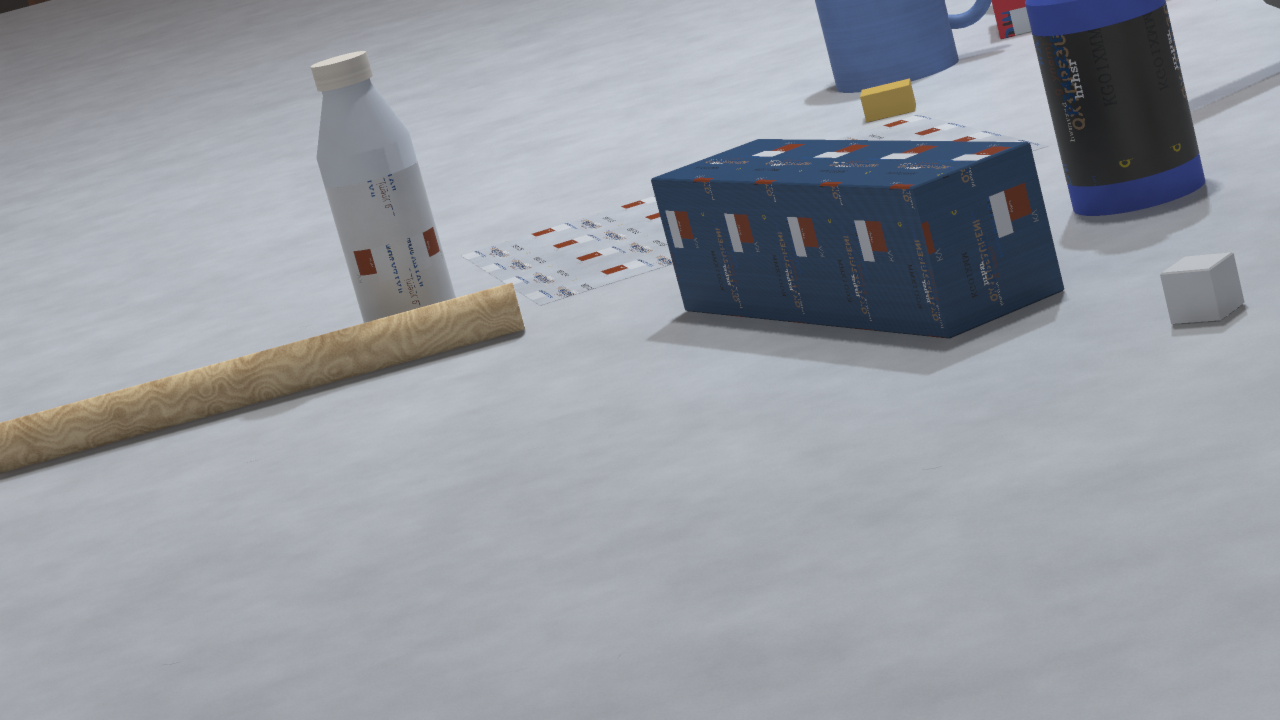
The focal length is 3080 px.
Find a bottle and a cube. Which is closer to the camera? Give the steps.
Bottle: pixel (376, 194), depth ≈ 159.1 cm
Cube: pixel (1202, 288), depth ≈ 124.9 cm
Depths: 124.9 < 159.1
Answer: cube
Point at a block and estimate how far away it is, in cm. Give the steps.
Location: (888, 100)
Edge pixels: (862, 106), (913, 94)
Span in pixels = √((913 - 862)² + (106 - 94)²) = 52 px
Actual span ≈ 3.2 cm
Distance = focal length × actual span / span in pixels = 3080 × 3.2 / 52 = 189.5 cm
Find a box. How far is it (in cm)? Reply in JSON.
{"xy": [861, 233], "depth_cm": 136.7}
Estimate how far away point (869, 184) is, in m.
1.35
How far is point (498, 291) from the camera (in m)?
1.57
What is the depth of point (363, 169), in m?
1.59
